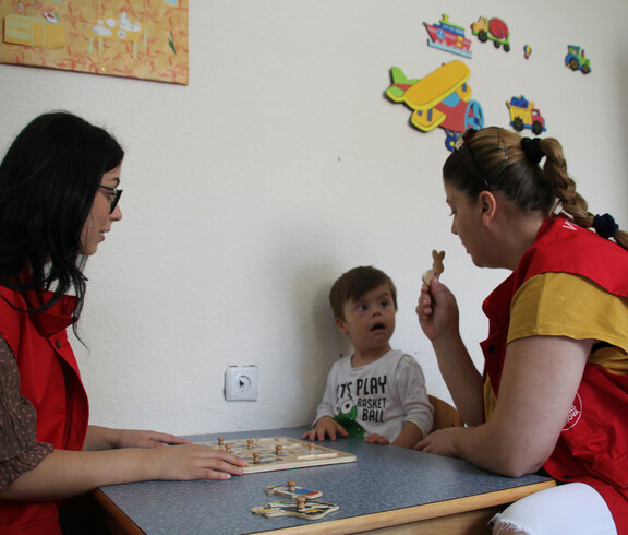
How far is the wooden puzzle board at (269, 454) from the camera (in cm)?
111.8
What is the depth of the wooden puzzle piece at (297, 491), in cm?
83.7
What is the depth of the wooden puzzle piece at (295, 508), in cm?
74.5
